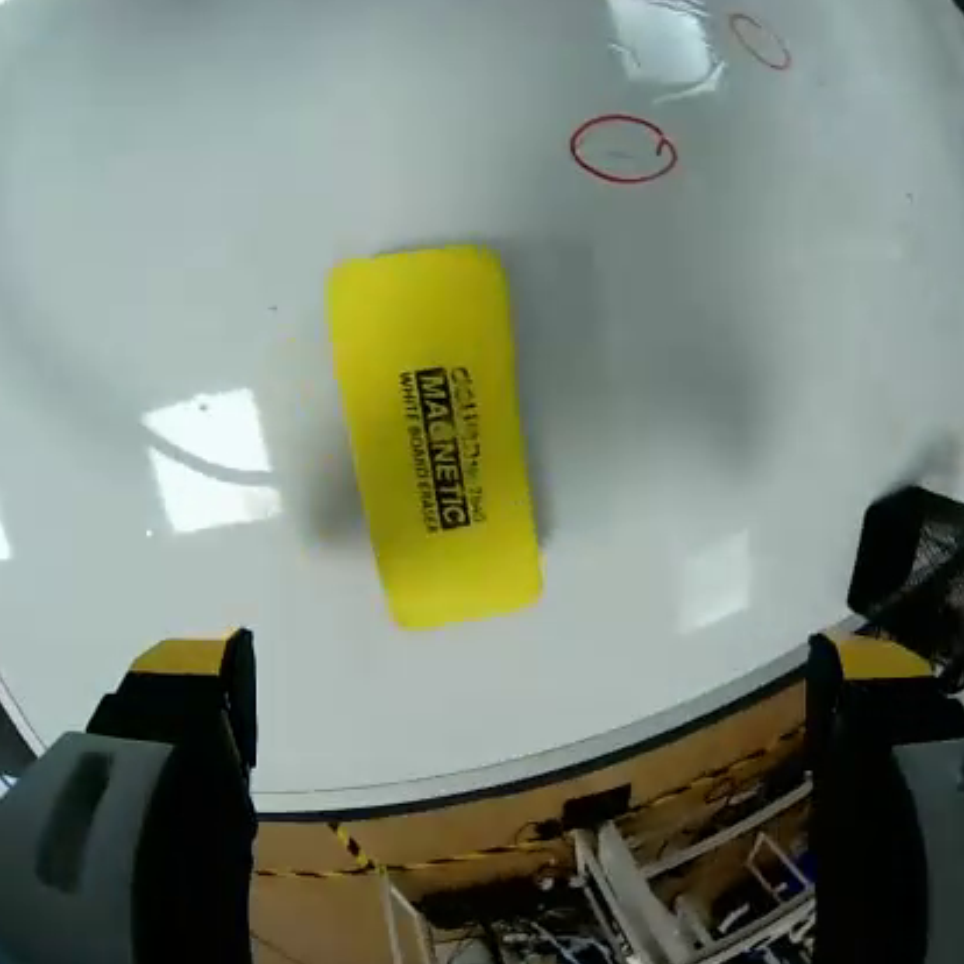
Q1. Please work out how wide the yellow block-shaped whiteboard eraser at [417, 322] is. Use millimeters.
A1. 46 mm.

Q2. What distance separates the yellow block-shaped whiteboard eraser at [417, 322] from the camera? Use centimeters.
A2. 12.3 cm.

